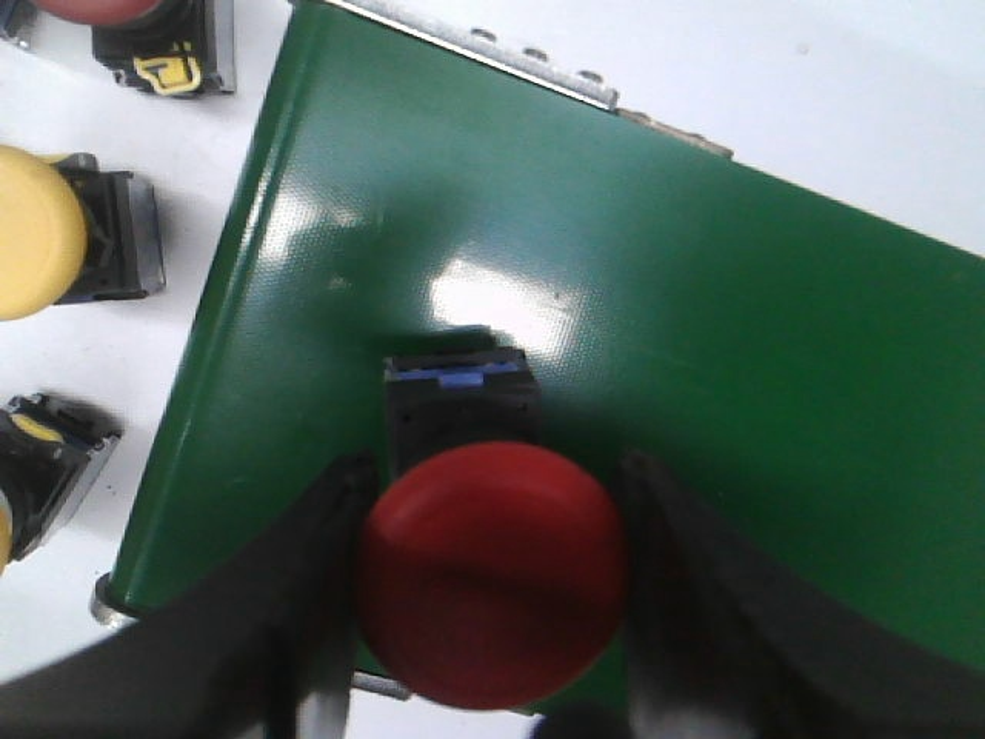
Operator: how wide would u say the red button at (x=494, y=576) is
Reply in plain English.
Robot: About 1.4 inches across.
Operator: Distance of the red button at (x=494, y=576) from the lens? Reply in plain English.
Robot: Roughly 4.0 inches from the viewpoint.
